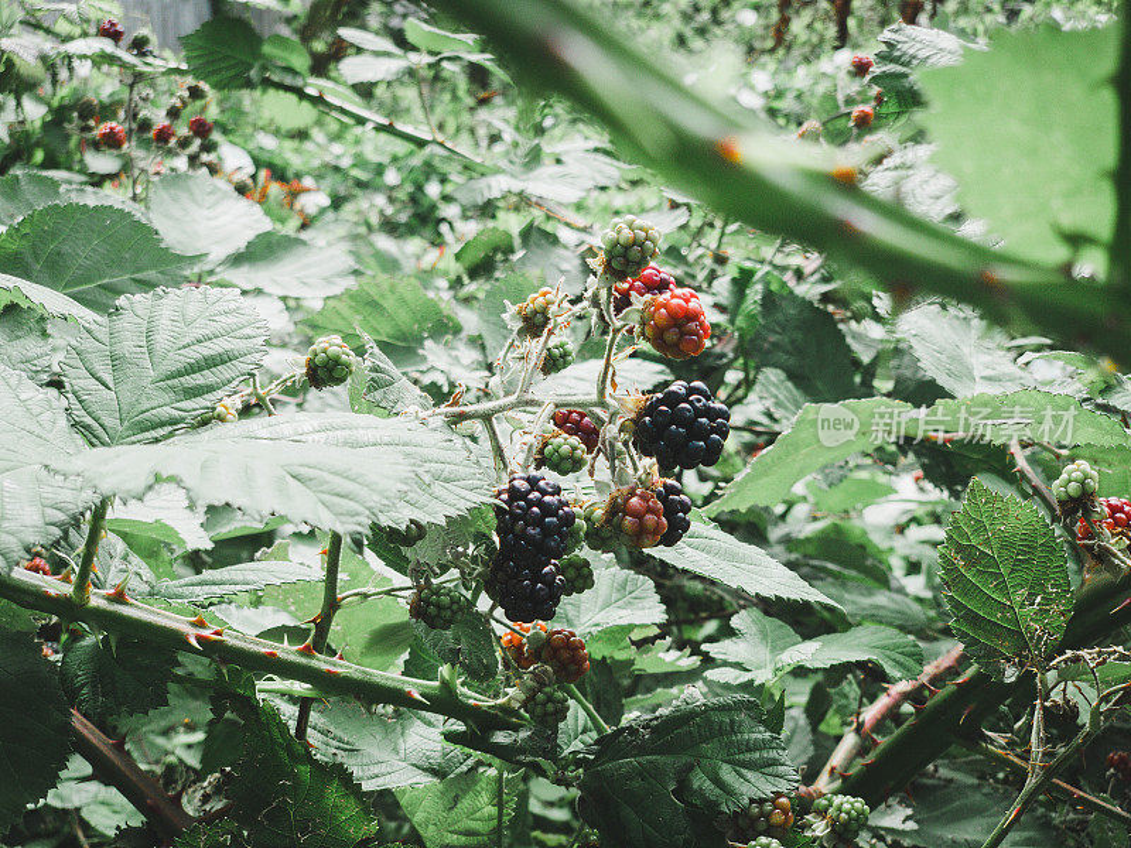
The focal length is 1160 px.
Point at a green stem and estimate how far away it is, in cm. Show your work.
Position in the image: (323, 623)
Endpoints: (300, 741), (340, 533)
Size in pixels = √((340 − 300)² + (741 − 533)²) = 212 px
Physical size ≈ 4.7 cm
Depth = focal length × physical size ÷ size in pixels = 1160 × 4.7 ÷ 212 = 25.7 cm
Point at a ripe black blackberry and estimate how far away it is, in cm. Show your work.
Position in the image: (683, 426)
Endpoints: (634, 436), (730, 417)
Size in pixels = √((730 − 634)² + (436 − 417)²) = 98 px
Physical size ≈ 2.2 cm
Depth = focal length × physical size ÷ size in pixels = 1160 × 2.2 ÷ 98 = 26.0 cm
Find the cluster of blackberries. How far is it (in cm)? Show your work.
Position in the image: (529, 547)
Endpoints: (523, 621), (536, 474)
Size in pixels = √((536 − 523)² + (621 − 474)²) = 148 px
Physical size ≈ 3.2 cm
Depth = focal length × physical size ÷ size in pixels = 1160 × 3.2 ÷ 148 = 25.1 cm
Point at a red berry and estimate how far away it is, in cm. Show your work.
Position in the image: (676, 324)
Endpoints: (658, 294), (697, 355)
Size in pixels = √((697 − 658)² + (355 − 294)²) = 72 px
Physical size ≈ 1.7 cm
Depth = focal length × physical size ÷ size in pixels = 1160 × 1.7 ÷ 72 = 27.4 cm
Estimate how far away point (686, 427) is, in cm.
26.3
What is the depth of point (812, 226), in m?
0.115
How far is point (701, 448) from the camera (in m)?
0.264
